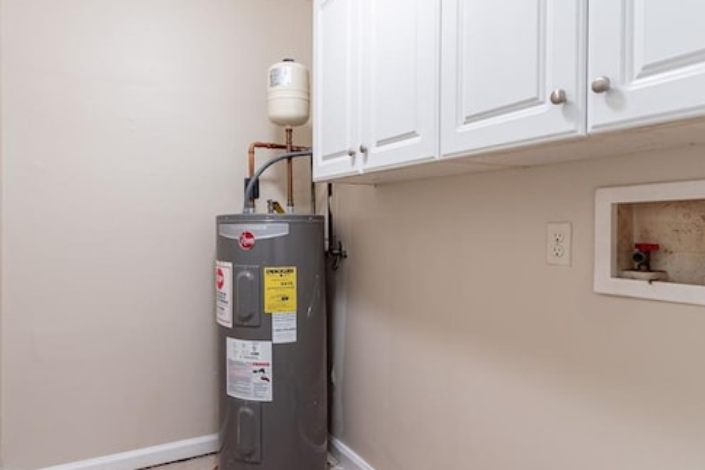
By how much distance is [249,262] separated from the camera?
1.94 metres

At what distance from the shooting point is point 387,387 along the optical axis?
207 centimetres

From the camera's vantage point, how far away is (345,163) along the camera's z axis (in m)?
1.68

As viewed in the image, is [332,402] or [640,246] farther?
[332,402]

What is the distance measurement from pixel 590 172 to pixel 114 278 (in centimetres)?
196

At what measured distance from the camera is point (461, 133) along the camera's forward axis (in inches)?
46.5

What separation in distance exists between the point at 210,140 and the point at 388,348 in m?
1.33

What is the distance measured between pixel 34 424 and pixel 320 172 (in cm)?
164

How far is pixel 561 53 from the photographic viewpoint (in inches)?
36.5

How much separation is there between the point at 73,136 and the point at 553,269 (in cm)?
200

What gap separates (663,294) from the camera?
1.11 m

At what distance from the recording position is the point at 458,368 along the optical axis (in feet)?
5.56

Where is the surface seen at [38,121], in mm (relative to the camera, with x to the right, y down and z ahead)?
(-1367, -493, 1948)

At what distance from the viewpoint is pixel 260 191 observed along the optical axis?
2444 millimetres

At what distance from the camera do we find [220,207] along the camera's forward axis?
2.37 m

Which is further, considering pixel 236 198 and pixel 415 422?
pixel 236 198

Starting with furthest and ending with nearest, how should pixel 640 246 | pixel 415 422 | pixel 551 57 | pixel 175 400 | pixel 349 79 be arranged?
1. pixel 175 400
2. pixel 415 422
3. pixel 349 79
4. pixel 640 246
5. pixel 551 57

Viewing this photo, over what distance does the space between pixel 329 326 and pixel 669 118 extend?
193cm

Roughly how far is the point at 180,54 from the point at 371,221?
4.09ft

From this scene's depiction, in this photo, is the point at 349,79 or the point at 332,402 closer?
the point at 349,79

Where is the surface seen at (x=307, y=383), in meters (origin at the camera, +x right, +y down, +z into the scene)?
(-0.20, 0.63, 2.06)

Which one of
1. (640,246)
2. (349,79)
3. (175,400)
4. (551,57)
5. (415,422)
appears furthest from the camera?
(175,400)

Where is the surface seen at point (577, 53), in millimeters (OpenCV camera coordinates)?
(424, -345, 900)
